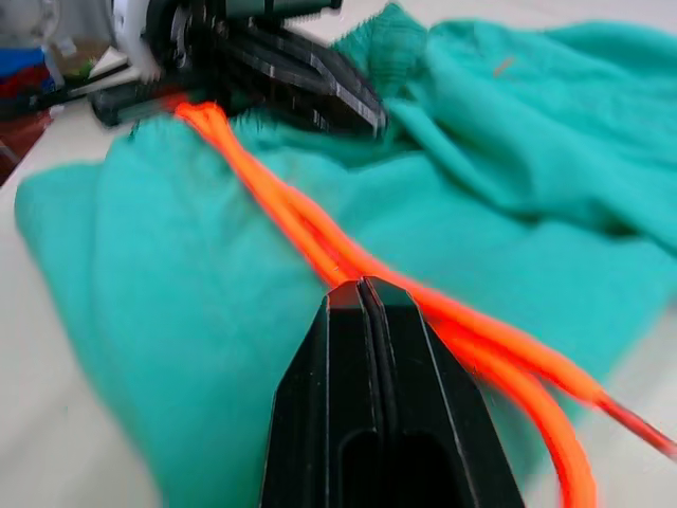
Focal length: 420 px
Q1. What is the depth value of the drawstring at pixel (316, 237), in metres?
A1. 0.119 m

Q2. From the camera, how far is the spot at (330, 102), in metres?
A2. 0.142 m

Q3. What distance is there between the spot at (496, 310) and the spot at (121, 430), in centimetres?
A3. 9.2 cm

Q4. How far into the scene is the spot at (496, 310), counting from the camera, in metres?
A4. 0.097 m

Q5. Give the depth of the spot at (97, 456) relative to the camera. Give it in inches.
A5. 3.7 in

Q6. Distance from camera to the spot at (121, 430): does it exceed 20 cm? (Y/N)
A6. N

